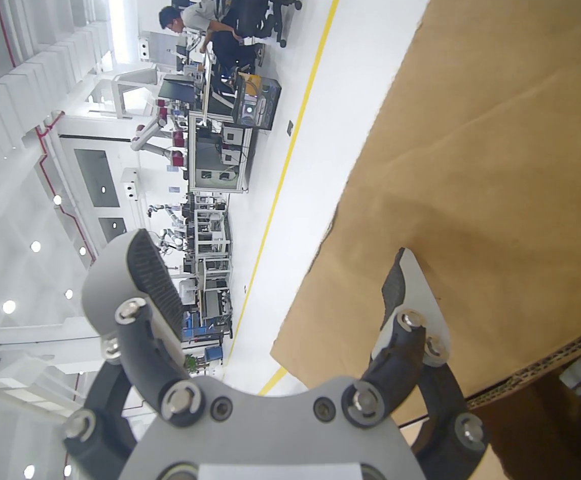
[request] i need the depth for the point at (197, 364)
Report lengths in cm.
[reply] 651.8 cm
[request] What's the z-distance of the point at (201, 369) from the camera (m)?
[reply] 6.806 m
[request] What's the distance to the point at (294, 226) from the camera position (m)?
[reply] 2.162 m
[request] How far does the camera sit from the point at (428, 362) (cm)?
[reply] 8.1 cm
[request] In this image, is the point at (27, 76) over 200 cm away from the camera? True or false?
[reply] true
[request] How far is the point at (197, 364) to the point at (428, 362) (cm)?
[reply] 773.3 cm
